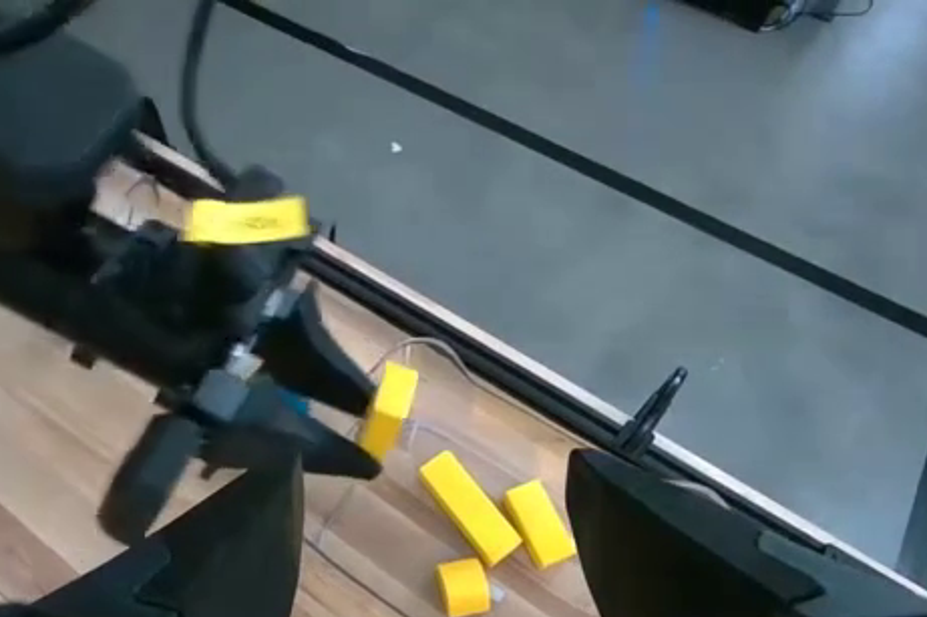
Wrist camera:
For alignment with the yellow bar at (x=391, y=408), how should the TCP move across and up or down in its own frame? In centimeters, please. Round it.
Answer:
1 centimeter to the left, 8 centimeters down.
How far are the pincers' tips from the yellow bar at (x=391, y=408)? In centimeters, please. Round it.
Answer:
21 centimeters.
